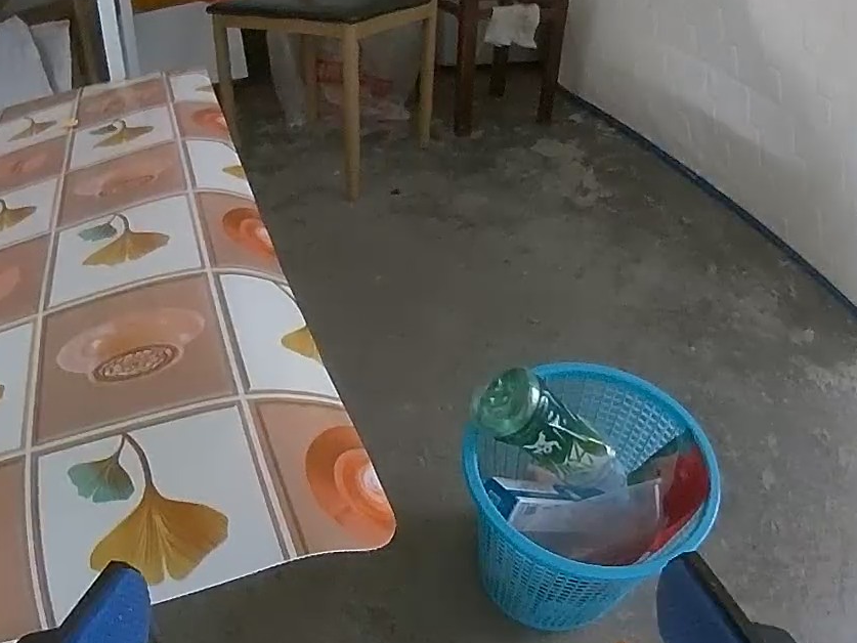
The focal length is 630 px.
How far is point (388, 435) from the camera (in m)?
0.863
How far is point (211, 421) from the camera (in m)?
0.247
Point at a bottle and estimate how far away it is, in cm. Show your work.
Pixel: (516, 406)
Opposite edges: (531, 459), (574, 413)
Apparent size = √((574 − 531)² + (459 − 413)²) = 63 px
Physical size ≈ 5.9 cm
Depth = focal length × physical size ÷ apparent size = 630 × 5.9 ÷ 63 = 59.0 cm
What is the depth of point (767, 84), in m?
1.107
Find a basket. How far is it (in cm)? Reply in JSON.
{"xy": [550, 592], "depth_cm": 55.9}
